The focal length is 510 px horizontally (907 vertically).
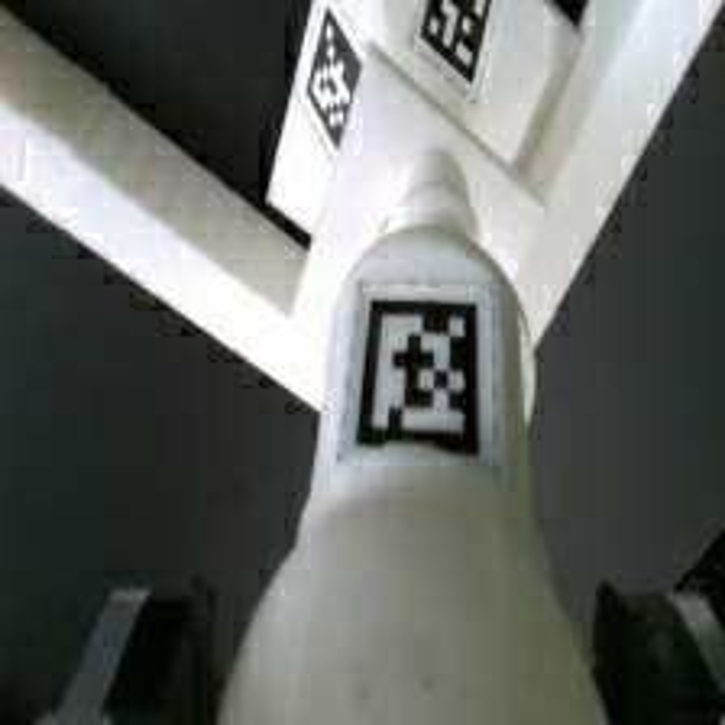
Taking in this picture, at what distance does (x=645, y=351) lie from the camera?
23.3 cm

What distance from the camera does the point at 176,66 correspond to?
19.8 centimetres

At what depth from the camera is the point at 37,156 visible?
0.182m

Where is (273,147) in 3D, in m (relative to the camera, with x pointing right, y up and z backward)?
(-0.038, 0.048, -0.207)

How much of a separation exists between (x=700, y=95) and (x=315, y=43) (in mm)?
142

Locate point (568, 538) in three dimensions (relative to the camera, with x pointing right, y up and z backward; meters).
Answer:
(0.110, -0.056, -0.281)

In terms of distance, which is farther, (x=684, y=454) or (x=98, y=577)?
(x=98, y=577)

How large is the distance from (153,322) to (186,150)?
57 mm

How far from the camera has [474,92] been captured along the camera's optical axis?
172 millimetres

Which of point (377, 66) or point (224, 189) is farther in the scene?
point (224, 189)

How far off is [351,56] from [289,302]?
6.1cm

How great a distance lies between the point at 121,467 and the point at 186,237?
12.5 cm

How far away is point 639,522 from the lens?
0.899ft

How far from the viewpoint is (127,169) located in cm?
19.3

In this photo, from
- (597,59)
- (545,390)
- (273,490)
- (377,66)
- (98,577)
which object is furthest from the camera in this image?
(98,577)

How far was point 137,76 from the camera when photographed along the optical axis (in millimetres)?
200

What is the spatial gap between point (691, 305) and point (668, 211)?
3.2 centimetres

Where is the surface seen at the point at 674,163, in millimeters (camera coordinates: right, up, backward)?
(120, 42, -200)

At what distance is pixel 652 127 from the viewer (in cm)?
16.1

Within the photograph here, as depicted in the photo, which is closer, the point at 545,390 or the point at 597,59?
the point at 597,59

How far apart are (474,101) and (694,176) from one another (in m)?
0.097

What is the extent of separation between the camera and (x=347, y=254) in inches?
6.17

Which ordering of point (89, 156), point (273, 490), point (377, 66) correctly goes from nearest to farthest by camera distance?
point (377, 66) → point (89, 156) → point (273, 490)
